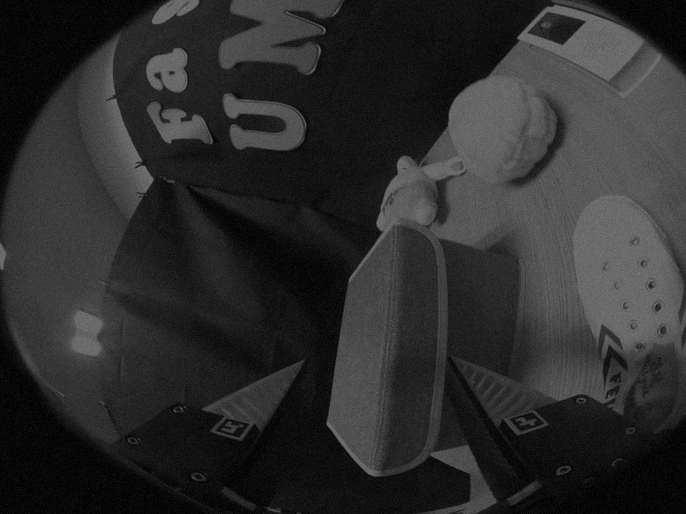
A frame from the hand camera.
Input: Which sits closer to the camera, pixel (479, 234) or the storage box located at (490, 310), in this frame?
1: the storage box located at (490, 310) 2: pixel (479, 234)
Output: 1
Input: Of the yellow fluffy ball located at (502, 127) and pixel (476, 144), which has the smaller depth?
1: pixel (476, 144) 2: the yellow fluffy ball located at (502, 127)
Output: 2
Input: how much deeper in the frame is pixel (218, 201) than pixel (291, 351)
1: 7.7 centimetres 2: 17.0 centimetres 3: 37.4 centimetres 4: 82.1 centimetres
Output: 2
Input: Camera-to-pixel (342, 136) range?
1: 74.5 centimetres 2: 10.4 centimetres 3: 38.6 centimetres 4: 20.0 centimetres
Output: 1
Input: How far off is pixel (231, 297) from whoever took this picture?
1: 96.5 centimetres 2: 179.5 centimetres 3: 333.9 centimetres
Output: 1
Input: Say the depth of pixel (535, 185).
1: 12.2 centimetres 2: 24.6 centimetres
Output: 2
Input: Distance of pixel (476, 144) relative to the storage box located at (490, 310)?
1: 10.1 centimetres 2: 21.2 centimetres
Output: 2
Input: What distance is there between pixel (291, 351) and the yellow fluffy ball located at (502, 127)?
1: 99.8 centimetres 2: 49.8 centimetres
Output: 1
